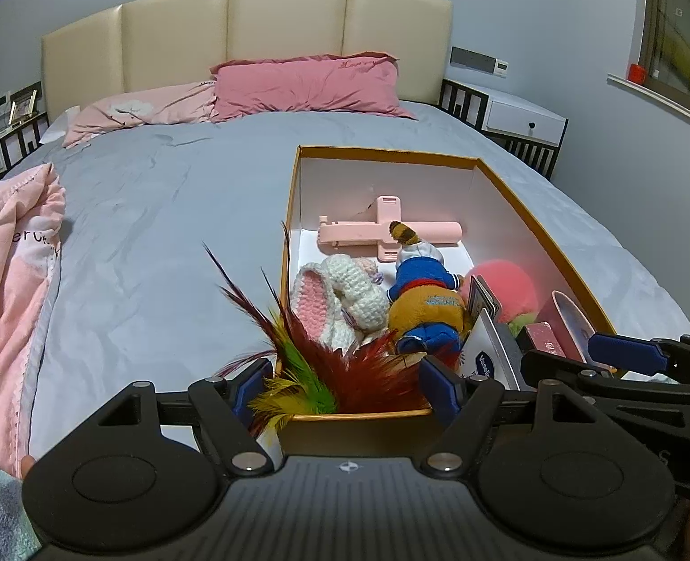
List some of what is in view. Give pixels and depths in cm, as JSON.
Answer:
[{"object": "bed", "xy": [167, 219], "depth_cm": 45.2}, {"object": "orange box", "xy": [543, 237], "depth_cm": 25.6}]

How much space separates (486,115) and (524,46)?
70.6 centimetres

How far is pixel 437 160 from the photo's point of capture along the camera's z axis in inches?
13.97

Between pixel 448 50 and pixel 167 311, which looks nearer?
pixel 167 311

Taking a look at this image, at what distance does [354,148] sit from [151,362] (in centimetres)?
30.3

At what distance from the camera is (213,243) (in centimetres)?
41.2

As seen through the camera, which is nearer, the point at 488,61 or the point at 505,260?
the point at 505,260

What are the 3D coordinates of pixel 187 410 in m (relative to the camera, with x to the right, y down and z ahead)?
(-0.045, 0.037, 0.083)

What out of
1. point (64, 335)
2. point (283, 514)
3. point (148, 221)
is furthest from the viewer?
point (148, 221)

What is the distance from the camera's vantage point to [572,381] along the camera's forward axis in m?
0.12

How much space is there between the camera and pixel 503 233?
320 millimetres

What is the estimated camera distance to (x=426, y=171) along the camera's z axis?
1.198 feet

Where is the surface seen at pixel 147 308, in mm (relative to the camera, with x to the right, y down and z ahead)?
(-215, 30, 316)

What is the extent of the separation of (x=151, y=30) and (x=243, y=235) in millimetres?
1247

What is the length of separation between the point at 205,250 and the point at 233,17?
3.854 feet

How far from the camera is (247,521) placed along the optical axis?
0.04m

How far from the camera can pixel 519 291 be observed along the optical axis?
0.26 m

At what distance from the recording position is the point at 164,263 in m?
0.38
